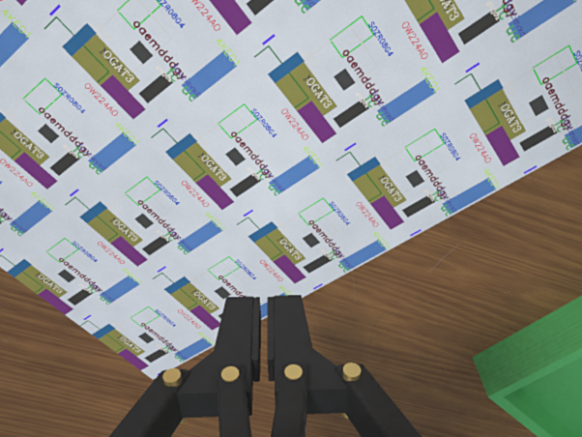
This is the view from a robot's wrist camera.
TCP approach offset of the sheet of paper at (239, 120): 7 centimeters
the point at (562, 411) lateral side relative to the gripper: right
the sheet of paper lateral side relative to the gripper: left
